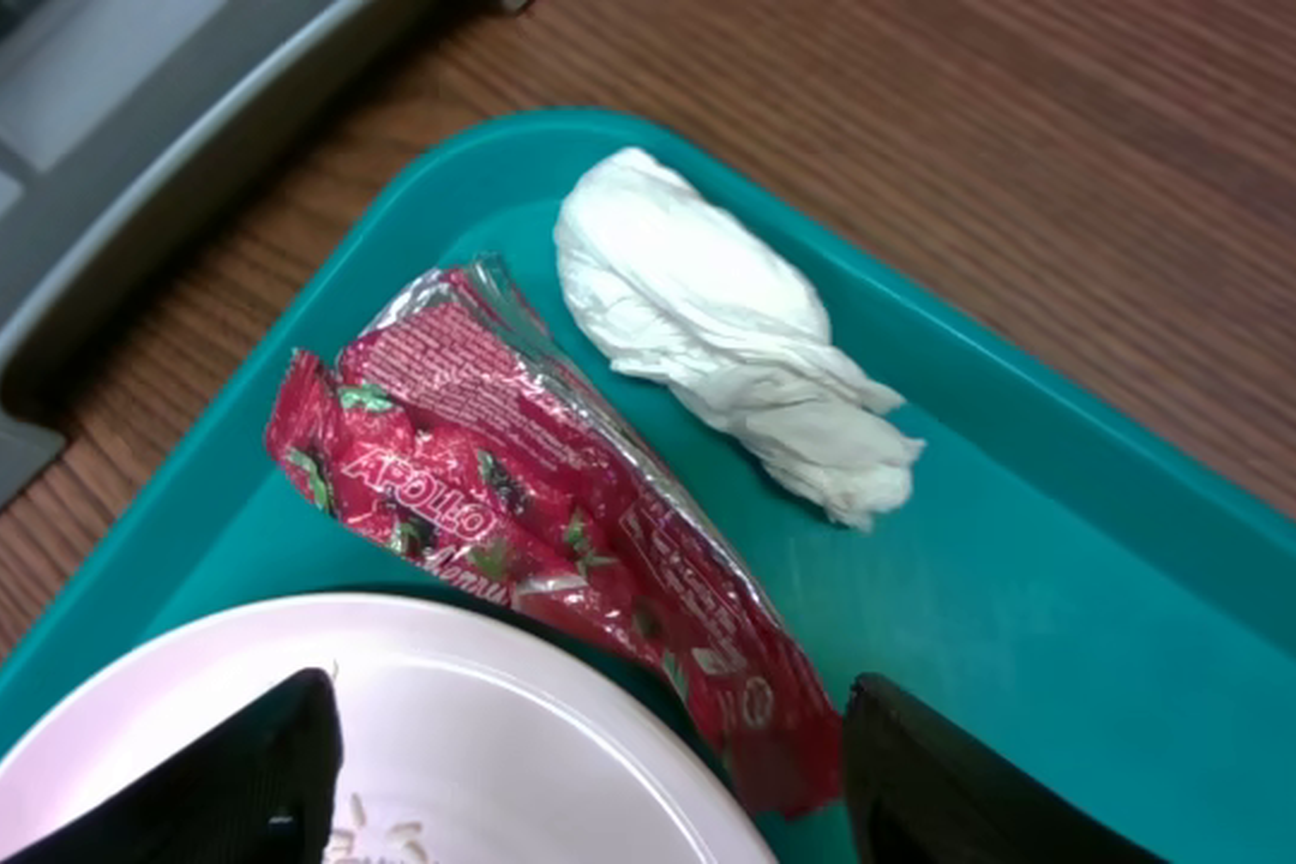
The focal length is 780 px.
After rotating the picture half a turn, is the white tissue located at [697, 308] on the left or right of the red wrapper located at [445, 440]?
left
Suppose the white tissue located at [697, 308] leans over sideways onto the red wrapper located at [445, 440]. Which side of the white tissue located at [697, 308] should be propped, right or left, camera's view?
left
Ranked by vertical place in the image, with rank 1 nearest the top edge, which of the red wrapper located at [445, 440] or the white tissue located at [697, 308] has the higher-numbered rank?
the red wrapper
